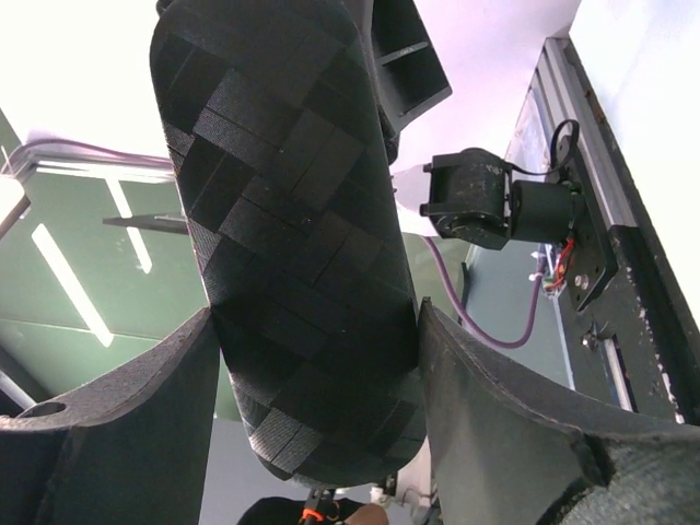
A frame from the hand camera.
Q: From the camera's viewpoint, is point (396,34) closer in than point (537,485)?
A: No
Q: How far does point (246,257) lie from the point of view of this shot? Measure in cm.
A: 12.0 centimeters
Q: whats closer to the camera point (366,89) or point (133,115)
A: Point (366,89)
Q: What's the z-distance of point (483,137) from the camera? Measure in cm.
A: 78.9 centimeters
